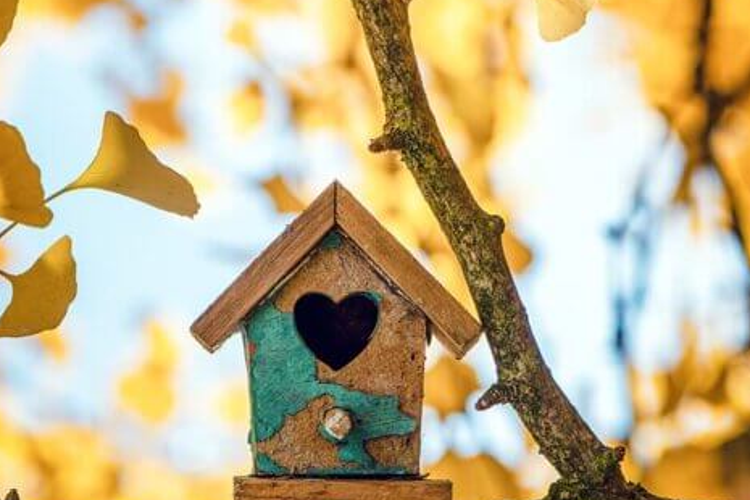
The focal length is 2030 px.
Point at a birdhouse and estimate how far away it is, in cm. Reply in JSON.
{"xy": [336, 362], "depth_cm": 76.2}
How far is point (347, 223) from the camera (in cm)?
73.5
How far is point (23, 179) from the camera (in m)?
0.685
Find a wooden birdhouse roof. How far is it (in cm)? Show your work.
Position in the image: (375, 252)
Endpoints: (242, 271), (475, 320)
Size in the image = √((475 - 242)² + (320 - 271)²) = 238 px
Actual size ≈ 8.6 cm
Depth = focal length · actual size / size in the image = 2030 · 8.6 / 238 = 73.4 cm
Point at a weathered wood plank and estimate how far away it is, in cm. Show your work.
Position in the image: (342, 494)
Endpoints: (233, 492), (450, 497)
Size in the image = √((450 - 233)² + (497 - 492)²) = 217 px
Actual size ≈ 7.6 cm
Depth = focal length · actual size / size in the image = 2030 · 7.6 / 217 = 71.1 cm
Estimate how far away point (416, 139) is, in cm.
70.6
